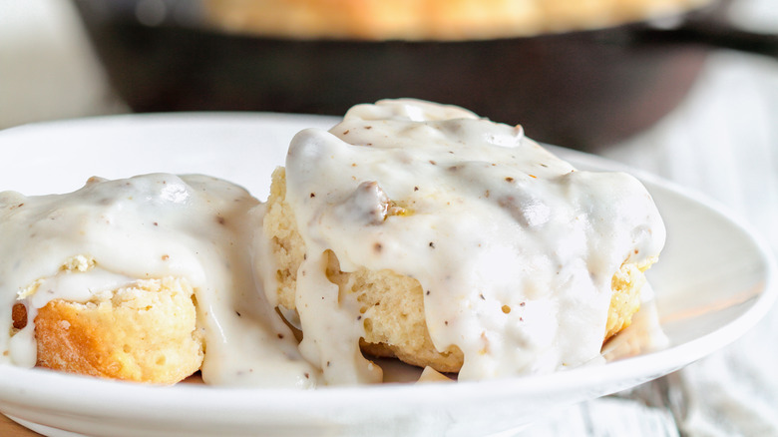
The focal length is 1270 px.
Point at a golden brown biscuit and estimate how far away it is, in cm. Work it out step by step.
Pixel: (402, 293)
Endpoints: (276, 272), (620, 329)
Span in the image = sqrt((620 - 276)**2 + (329 - 272)**2) = 349 px
True span ~ 7.0 cm
Distance from the camera = focal length * true span / span in the image = 1270 * 7.0 / 349 = 25.5 cm
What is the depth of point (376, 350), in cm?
26.4
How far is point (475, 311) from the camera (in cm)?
24.1
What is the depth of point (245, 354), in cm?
25.5
